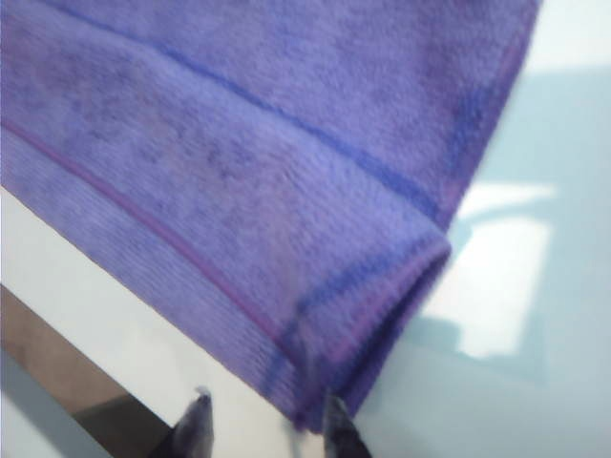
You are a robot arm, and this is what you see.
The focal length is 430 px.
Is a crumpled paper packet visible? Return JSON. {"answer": false}
